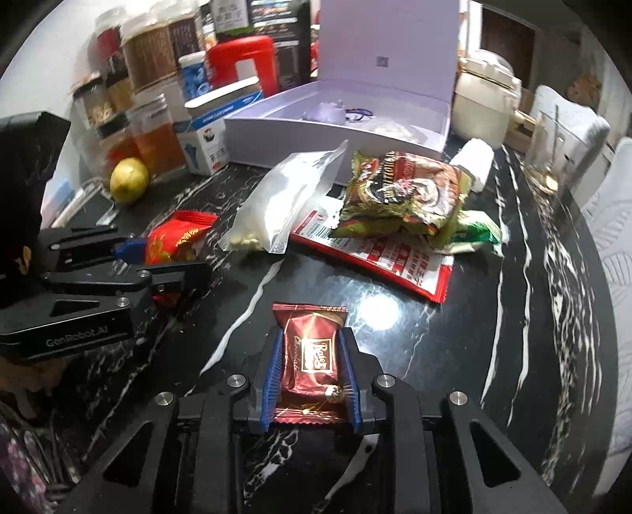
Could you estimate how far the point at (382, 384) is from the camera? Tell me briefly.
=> Approximately 7.2 centimeters.
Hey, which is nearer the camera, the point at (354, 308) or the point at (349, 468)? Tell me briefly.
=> The nearer one is the point at (349, 468).
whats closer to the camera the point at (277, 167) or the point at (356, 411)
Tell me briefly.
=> Closer: the point at (356, 411)
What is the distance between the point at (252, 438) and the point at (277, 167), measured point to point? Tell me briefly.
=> About 15.5 centimeters.
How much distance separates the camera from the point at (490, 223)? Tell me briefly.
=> It's 14.6 centimeters away.
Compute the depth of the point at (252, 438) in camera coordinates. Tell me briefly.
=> 9.9 centimeters or so.
